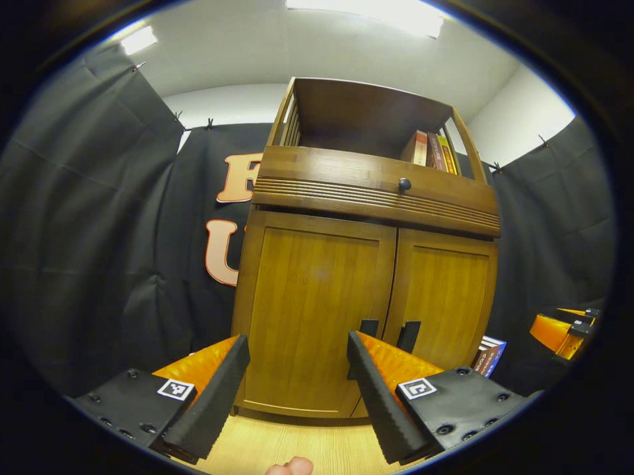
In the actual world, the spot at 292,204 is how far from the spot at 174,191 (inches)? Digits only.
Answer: 43.7
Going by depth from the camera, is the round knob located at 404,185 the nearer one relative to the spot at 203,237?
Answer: Yes
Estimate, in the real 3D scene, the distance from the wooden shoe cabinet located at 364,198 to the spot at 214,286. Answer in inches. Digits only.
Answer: 39.7
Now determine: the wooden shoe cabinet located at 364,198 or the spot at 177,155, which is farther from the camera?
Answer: spot at 177,155
